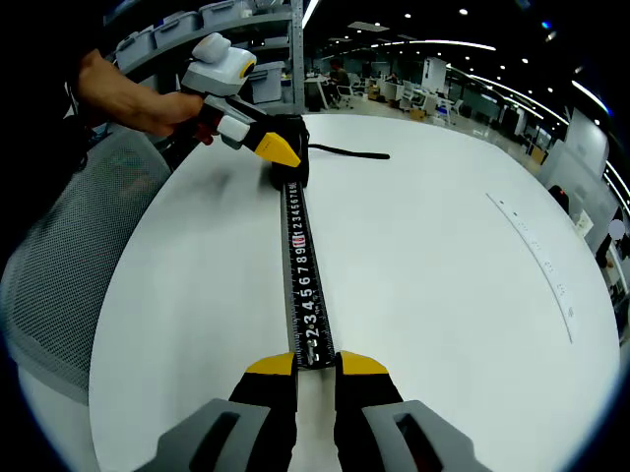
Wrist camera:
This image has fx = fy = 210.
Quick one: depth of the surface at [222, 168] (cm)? Roughly 30.3 cm.
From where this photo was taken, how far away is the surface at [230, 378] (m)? Roughly 0.114 m.
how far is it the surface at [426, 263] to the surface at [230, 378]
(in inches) Roughly 7.5 in.
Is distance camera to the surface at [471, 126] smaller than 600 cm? Yep.
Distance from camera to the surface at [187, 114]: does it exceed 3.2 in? Yep.
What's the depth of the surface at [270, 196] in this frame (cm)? Roughly 24.2 cm.
